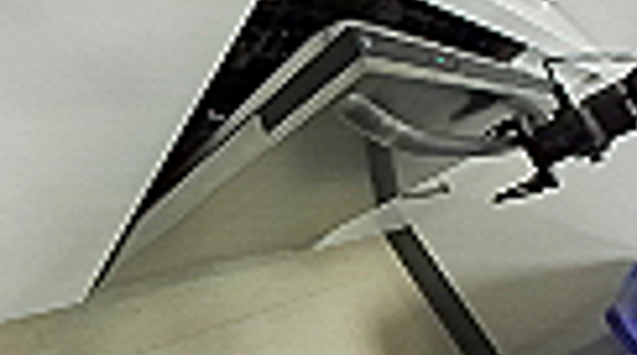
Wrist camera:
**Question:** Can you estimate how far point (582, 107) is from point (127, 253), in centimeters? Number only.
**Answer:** 74.1

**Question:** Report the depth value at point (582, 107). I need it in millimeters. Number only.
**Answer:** 661

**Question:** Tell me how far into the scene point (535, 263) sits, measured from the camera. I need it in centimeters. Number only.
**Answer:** 139.6

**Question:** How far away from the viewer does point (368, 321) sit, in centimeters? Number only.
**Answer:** 142.7

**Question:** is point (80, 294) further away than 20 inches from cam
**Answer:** Yes.

